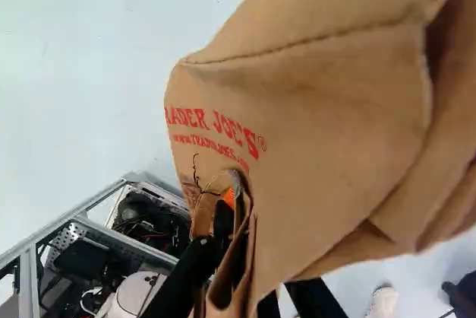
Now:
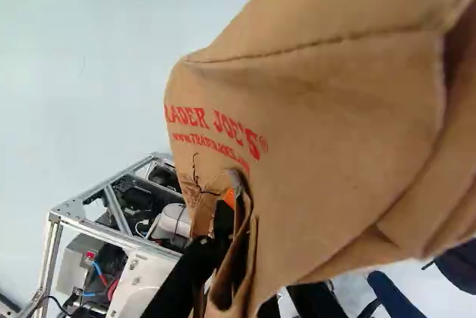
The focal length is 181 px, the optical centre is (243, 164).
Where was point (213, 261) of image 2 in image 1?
on the gripper
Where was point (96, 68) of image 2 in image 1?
[60, 57]
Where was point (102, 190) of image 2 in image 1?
[17, 259]
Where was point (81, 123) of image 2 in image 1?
[38, 127]
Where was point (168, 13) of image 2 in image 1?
out of view
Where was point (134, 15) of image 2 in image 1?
out of view
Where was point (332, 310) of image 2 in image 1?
on the gripper
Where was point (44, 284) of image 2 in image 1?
out of view
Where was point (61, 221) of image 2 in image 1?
out of view
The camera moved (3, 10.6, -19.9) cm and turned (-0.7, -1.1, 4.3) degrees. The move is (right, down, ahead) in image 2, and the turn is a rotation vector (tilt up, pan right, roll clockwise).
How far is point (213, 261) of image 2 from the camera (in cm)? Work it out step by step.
In image 1: it moves with the camera, so can't triangulate
Depth ≈ 12.3 cm
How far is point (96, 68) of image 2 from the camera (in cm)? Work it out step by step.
In image 1: (60, 57)
Lens distortion: too large to triangulate
Depth ≈ 77.3 cm
